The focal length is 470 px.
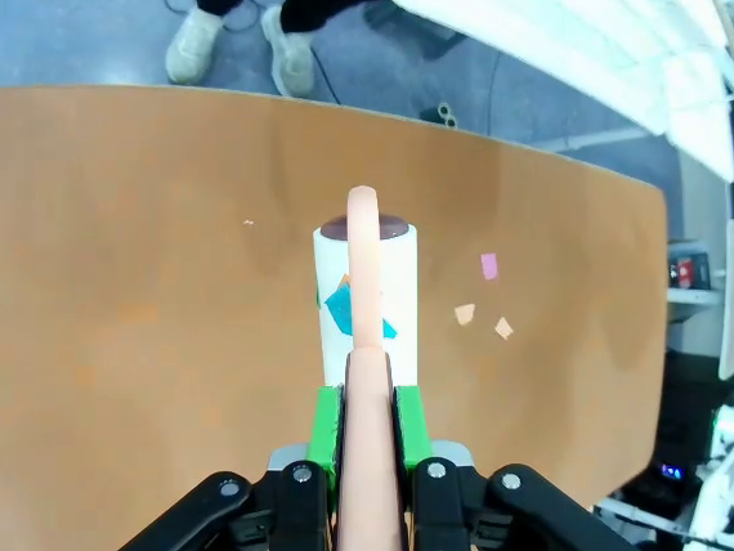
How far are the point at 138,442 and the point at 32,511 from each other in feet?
0.397

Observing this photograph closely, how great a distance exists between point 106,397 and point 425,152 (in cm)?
39.1

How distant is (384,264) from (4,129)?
12.86 inches

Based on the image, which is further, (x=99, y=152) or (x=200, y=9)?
(x=200, y=9)

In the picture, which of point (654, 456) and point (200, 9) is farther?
point (654, 456)

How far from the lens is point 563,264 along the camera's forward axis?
62.2cm

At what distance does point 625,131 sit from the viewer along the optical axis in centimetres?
109.5

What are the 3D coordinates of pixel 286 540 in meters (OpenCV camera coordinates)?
(-0.015, 0.050, 0.078)

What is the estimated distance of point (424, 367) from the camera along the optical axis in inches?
19.26

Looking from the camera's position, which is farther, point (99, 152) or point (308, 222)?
point (308, 222)

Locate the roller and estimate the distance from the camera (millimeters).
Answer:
(367, 298), 155 millimeters

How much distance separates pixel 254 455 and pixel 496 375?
0.309 m

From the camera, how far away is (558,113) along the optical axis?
1815mm

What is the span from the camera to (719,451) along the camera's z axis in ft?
4.525

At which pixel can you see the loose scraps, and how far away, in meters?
[465, 314], 0.521 meters

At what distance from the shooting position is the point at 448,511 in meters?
0.083

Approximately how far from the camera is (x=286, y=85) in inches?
45.54

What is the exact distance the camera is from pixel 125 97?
0.328 meters

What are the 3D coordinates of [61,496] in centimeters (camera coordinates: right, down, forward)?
(-25.3, 18.1, 29.6)
